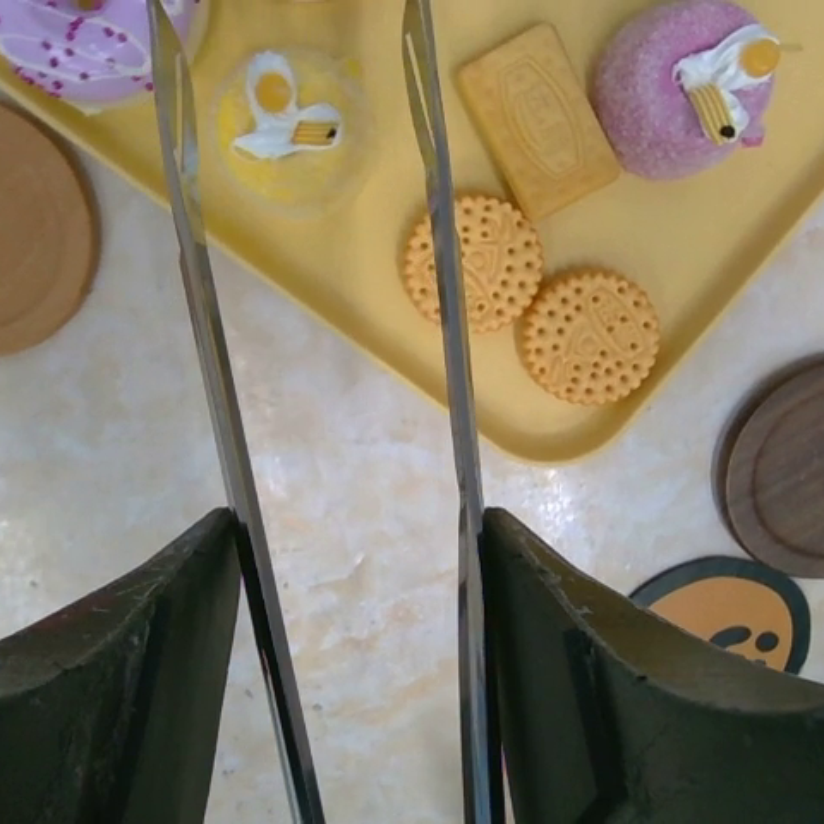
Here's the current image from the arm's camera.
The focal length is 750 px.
- is the pale treat seen at (290, 112) over 10 centimetres wide
Reply YES or NO.
- NO
- Any idea how far the purple donut seen at (665, 150) is from the pale treat seen at (290, 112)? (in centimeters) Tell me briefly.
- ~11.7 centimetres
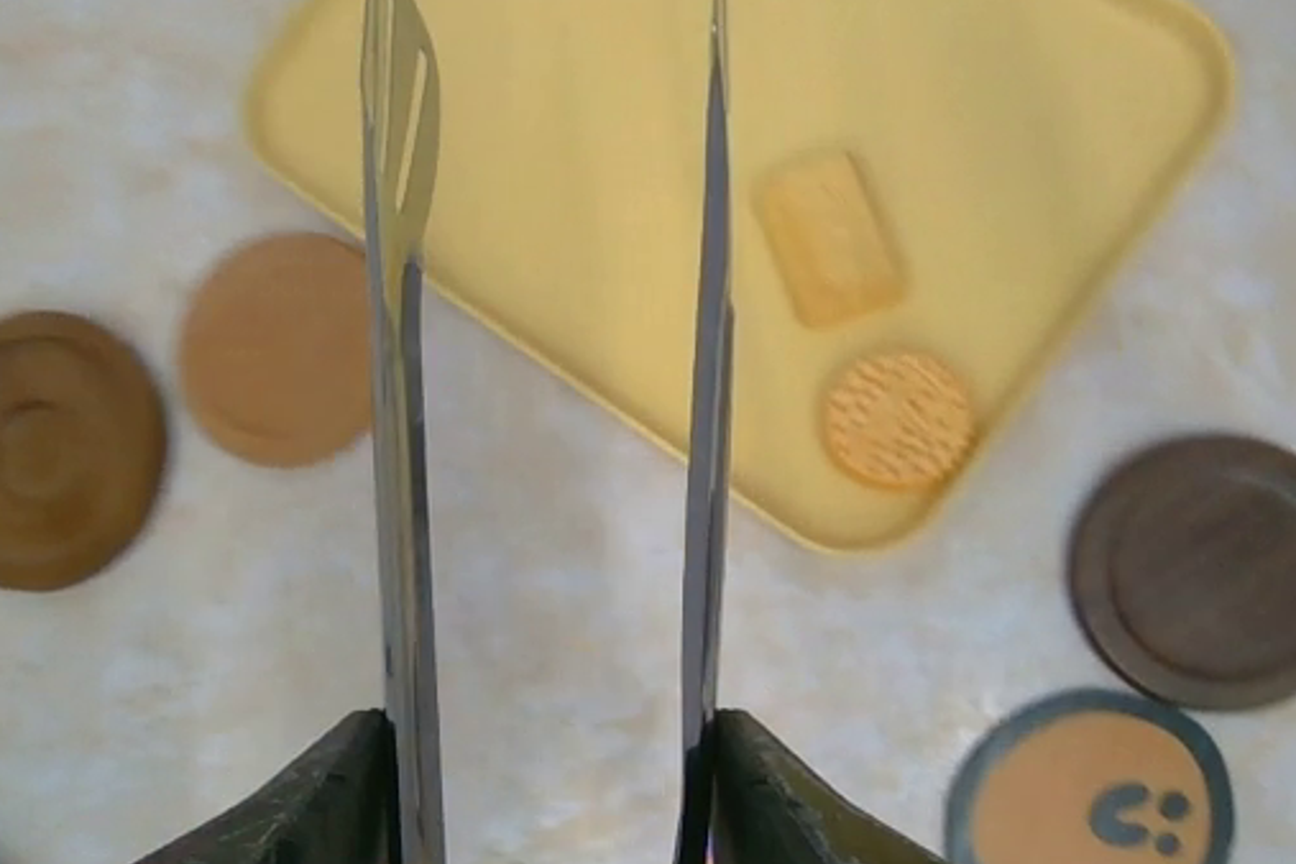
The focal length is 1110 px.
- is the orange biscuit seen at (901, 428) over 2.1 centimetres wide
Reply YES or NO.
- YES
- Any idea how far the brown coaster seen at (42, 417) is from the orange biscuit seen at (901, 428)? (in centimeters) Tell me briefly.
- ~32.2 centimetres
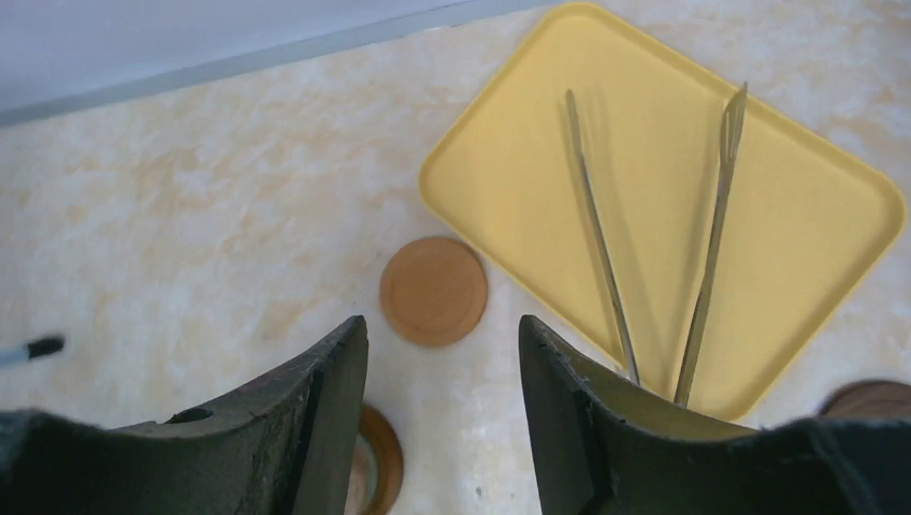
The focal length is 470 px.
- is the brown coaster seen at (434, 279) over 4 centimetres wide
Reply YES or NO.
- YES
- Any idea how far the yellow tray seen at (814, 222) is from the brown coaster seen at (434, 279)? (in centimeters) Tell me briefly.
- ~28.7 centimetres
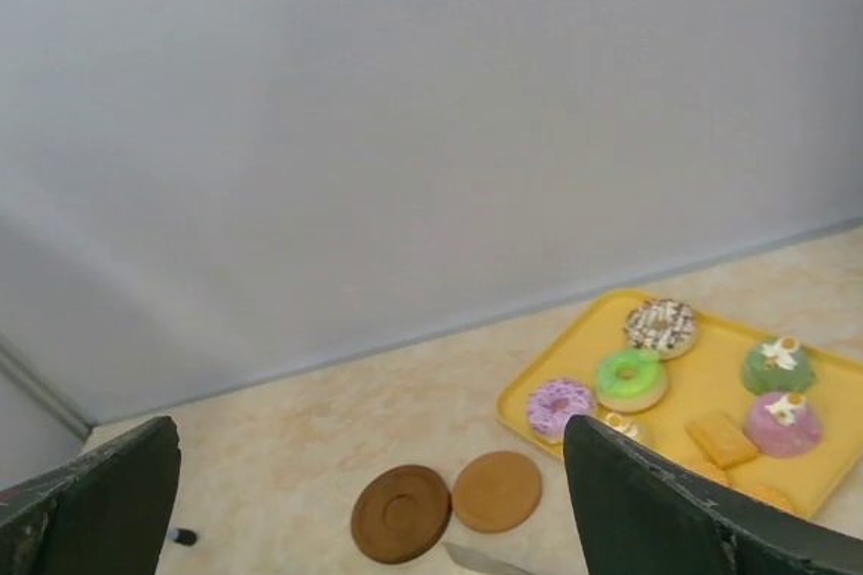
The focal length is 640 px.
- Any idea how far the purple donut seen at (560, 400) is from the yellow tray seen at (853, 394)? (in centimeters) Tell me briefly.
- ~24.3 centimetres
